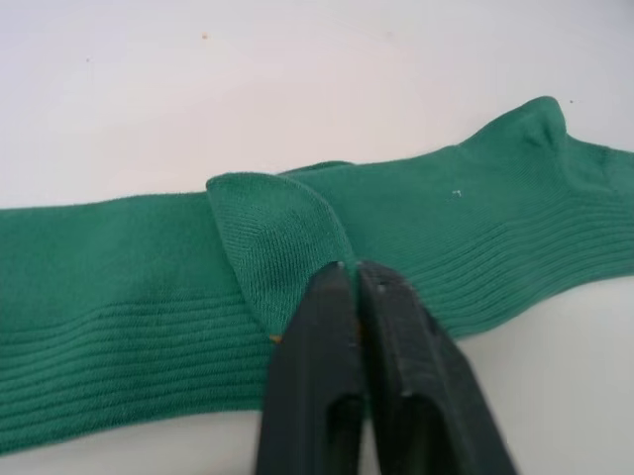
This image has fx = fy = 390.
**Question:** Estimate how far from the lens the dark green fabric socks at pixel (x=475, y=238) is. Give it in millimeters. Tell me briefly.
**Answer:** About 124mm.

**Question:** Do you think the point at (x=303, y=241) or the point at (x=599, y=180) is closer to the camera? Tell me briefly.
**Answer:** Should be the point at (x=303, y=241).

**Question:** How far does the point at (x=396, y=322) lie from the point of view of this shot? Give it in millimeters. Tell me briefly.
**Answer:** Maybe 67mm.

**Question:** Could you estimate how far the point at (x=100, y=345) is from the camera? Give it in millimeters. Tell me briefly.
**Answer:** It's about 94mm away.

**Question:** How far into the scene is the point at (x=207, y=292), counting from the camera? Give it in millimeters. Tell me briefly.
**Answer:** 105mm from the camera.

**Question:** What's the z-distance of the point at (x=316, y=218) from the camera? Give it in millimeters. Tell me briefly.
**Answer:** The camera is 113mm from the point at (x=316, y=218).

